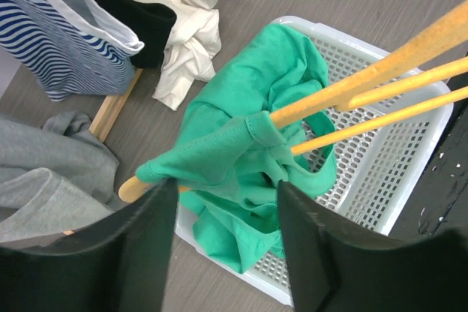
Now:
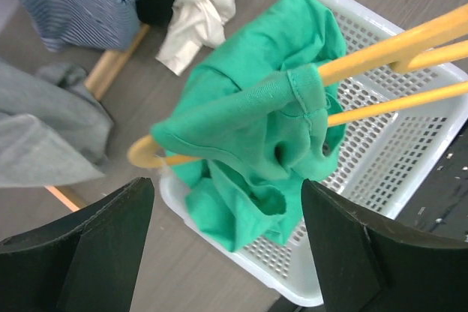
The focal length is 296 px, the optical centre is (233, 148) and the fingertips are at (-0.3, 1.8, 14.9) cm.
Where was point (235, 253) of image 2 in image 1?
[247, 273]
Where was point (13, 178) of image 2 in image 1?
[34, 229]
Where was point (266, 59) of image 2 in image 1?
[254, 88]
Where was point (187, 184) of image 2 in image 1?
[194, 212]
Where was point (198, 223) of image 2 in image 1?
[205, 248]
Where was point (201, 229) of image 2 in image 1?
[209, 254]
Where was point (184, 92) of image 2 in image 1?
[183, 126]
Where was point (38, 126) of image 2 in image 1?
[52, 177]
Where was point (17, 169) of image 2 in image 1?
[37, 220]
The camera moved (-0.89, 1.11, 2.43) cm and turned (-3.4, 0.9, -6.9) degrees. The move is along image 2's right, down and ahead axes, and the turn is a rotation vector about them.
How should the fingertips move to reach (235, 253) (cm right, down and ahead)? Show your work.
Same point in image 1: (247, 273)
Lens distortion: small
With the camera's turn undone = (247, 273) rotated by (3.4, -0.9, 6.9) degrees = (228, 253)
Disparity in x = 228 - 235 = -7 px, too small to triangulate
Depth by eye ≈ 37.3 cm
Right of the camera = (x - centre x) · depth / focal length = (235 - 233) · 37.3 / 296 = 0.3 cm
Down from the camera = (y - centre y) · depth / focal length = (253 - 148) · 37.3 / 296 = 13.2 cm
From the fingertips = (right, down, depth) - fingertips = (0.3, 13.2, 37.3) - (-0.3, 1.8, 14.9) = (0.6, 11.4, 22.4) cm
Between the fingers? no
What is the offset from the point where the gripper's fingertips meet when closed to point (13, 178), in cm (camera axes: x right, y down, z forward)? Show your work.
Same point in image 1: (34, 229)
Lens distortion: small
With the camera's turn undone = (34, 229) rotated by (3.4, -0.9, 6.9) degrees = (22, 187)
Disparity in x = 22 - 13 = 9 px, too small to triangulate
Depth by eye ≈ 28.9 cm
Right of the camera ≈ -21.8 cm
Down from the camera ≈ 3.0 cm
From the fingertips = (right, down, depth) - fingertips = (-21.8, 3.0, 28.9) - (-0.3, 1.8, 14.9) = (-21.5, 1.2, 14.0) cm
Between the fingers? no
